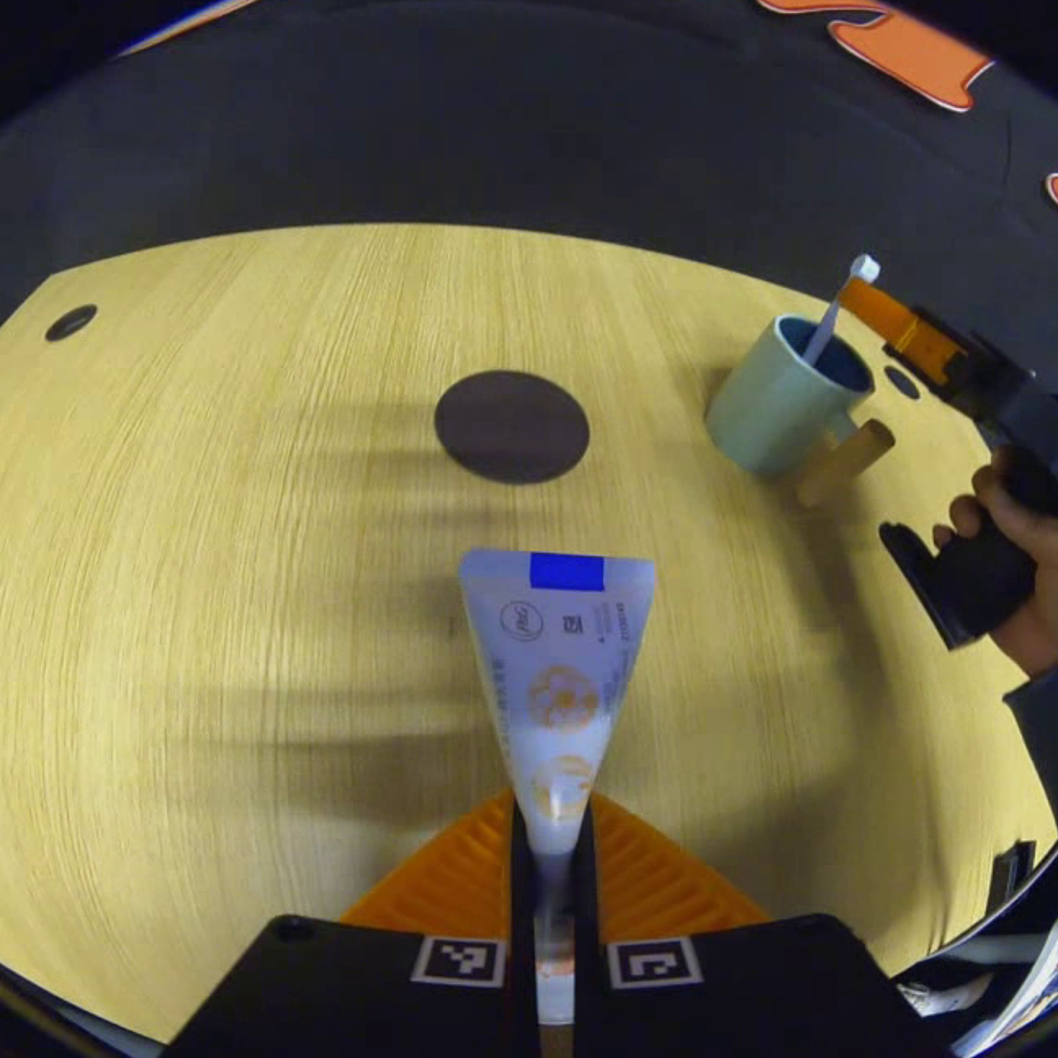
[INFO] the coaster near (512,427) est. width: 10 cm.
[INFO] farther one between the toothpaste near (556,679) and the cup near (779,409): The cup.
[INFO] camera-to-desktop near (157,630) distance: 22 cm.
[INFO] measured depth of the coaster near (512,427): 32 cm.
